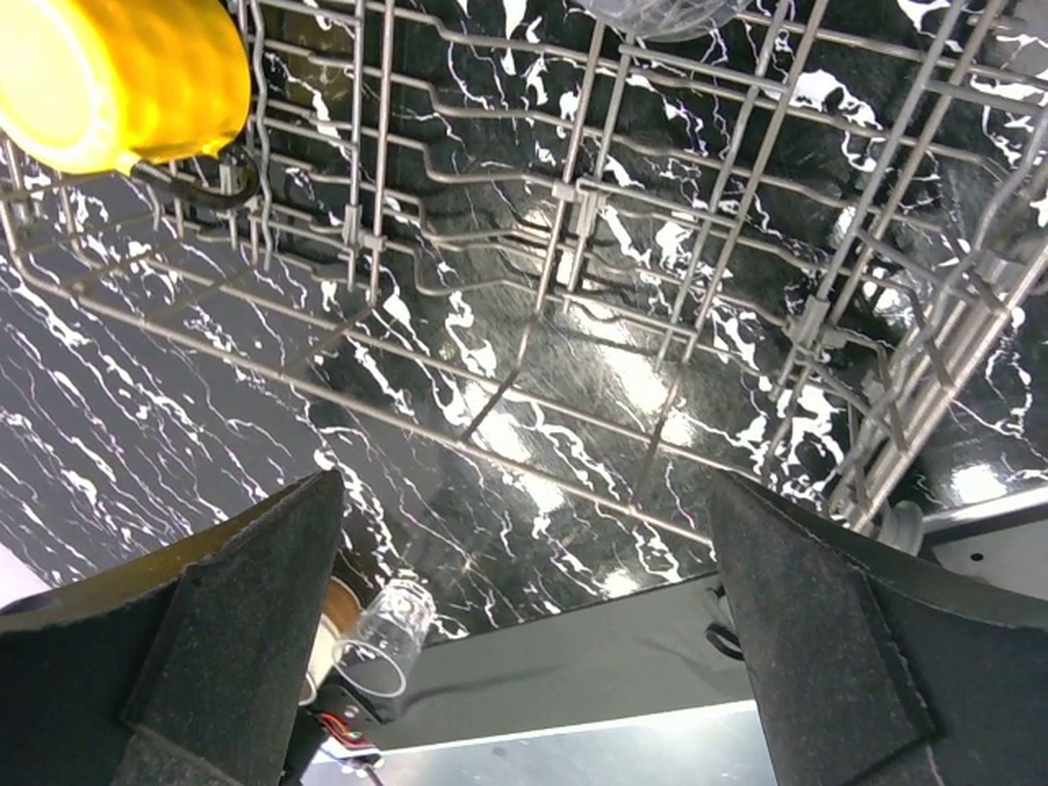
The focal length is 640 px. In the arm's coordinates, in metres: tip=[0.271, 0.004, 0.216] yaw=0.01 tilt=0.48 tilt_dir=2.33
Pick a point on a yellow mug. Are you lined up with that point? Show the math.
Yellow mug: pixel (115, 85)
Going straight down, the gripper lands at: (664, 240)
Gap right in the image ≈ -0.222 m
Gap up in the image ≈ 0.073 m
Image right, in the arm's axes = (cos(yaw), sin(yaw)) = (cos(0.01), sin(0.01)) = (1.000, 0.010)
Image up, in the arm's axes = (-sin(yaw), cos(yaw)) = (-0.010, 1.000)
Move = gap right · image right + gap up · image up = -0.222 · (1.000, 0.010) + 0.073 · (-0.010, 1.000) = (-0.223, 0.071) m
Goal = tip + move = (0.271, 0.004) + (-0.223, 0.071) = (0.048, 0.075) m
Length of the move = √((-0.223)² + 0.071²) = 0.234 m
Lined up (within 0.02 m)? 0.234 ≥ 0.02, so no
